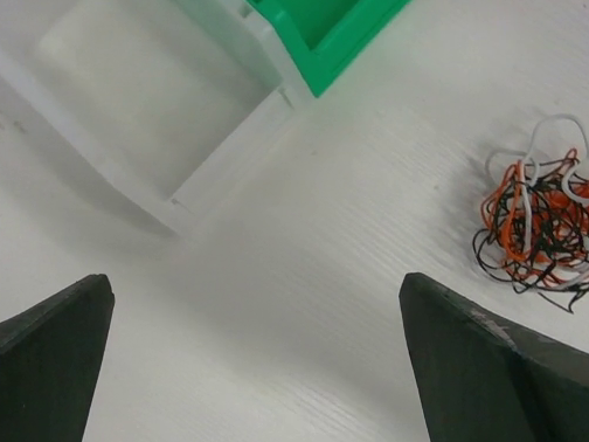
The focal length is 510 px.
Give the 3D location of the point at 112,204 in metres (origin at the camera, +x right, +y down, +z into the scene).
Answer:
(-0.125, -0.012, 0.338)

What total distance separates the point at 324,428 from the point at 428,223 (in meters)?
0.157

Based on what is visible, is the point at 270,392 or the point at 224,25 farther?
the point at 270,392

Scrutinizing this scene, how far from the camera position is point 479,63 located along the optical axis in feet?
1.169

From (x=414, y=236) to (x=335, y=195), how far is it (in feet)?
0.199

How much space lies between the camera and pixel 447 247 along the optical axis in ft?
1.159

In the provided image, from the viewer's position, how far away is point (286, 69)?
0.964 ft

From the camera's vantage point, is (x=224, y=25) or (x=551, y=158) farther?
(x=551, y=158)

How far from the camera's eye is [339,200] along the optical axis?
349 mm

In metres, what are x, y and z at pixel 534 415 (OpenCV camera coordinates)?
(0.037, 0.030, 0.079)

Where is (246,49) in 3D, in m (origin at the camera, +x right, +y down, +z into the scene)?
(-0.032, -0.110, 0.323)

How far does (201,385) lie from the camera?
1.119 ft

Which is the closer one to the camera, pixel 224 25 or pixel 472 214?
pixel 224 25

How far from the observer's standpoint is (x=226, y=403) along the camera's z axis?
0.342 meters

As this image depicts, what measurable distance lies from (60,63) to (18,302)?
0.166 meters

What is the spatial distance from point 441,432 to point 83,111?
1.012 ft

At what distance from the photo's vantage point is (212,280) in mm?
342

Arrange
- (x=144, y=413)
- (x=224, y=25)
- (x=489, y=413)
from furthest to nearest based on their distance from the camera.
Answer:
(x=144, y=413) > (x=224, y=25) > (x=489, y=413)

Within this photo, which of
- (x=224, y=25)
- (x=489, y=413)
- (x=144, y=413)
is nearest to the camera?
(x=489, y=413)

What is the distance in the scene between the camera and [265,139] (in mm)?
337

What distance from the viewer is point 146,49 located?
1.118ft

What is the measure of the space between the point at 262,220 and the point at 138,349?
12.2cm

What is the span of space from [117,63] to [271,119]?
0.383 feet
